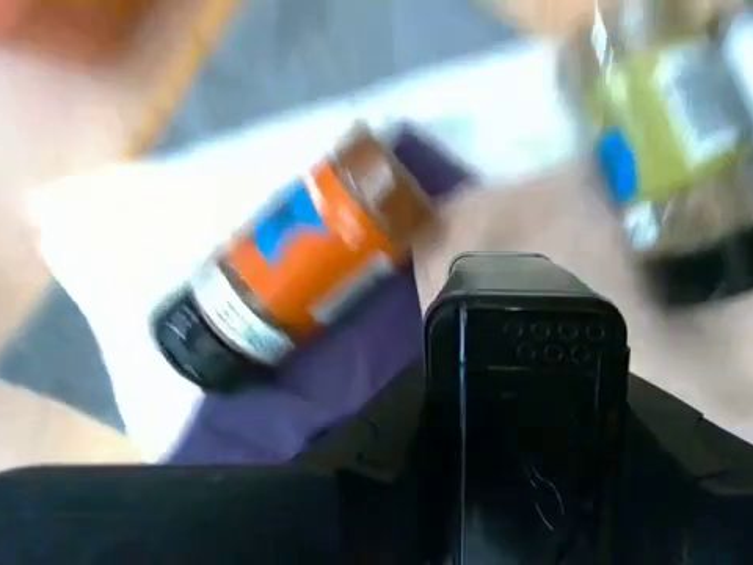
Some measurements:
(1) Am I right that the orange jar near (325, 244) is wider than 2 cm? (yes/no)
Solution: yes
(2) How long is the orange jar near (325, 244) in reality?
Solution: 10.4 cm
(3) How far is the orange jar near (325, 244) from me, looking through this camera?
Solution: 16.6 cm
